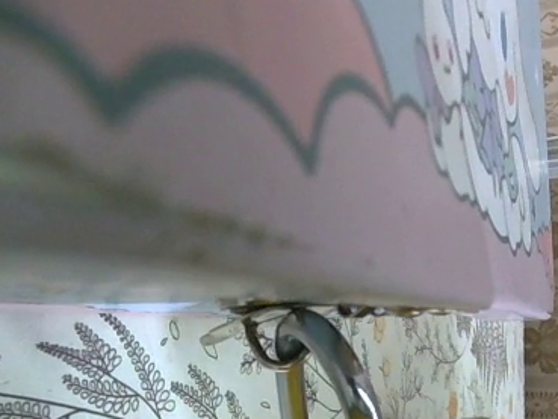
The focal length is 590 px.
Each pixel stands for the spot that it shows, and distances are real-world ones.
The vector from pixel (21, 384) to pixel (37, 400) has a length of 0.4 centimetres.
From the lens, pixel (207, 342) is about 13.9 centimetres away.
Of pixel (437, 383) and pixel (148, 325), the more distant from the viewpoint is pixel (437, 383).
Looking through the camera, pixel (37, 400) is about 10.0 centimetres away.
Pixel (207, 342) and pixel (533, 359) sit about 62.5 centimetres from each other.
